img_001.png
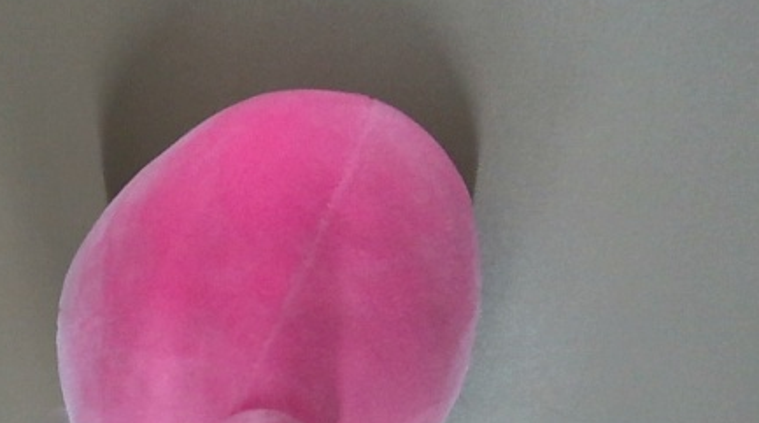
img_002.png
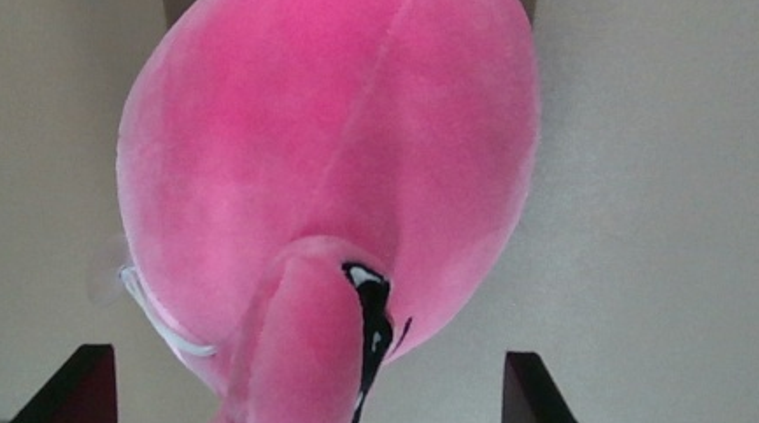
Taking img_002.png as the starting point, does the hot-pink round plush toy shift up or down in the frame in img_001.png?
Down.
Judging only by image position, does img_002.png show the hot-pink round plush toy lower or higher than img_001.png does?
Higher.
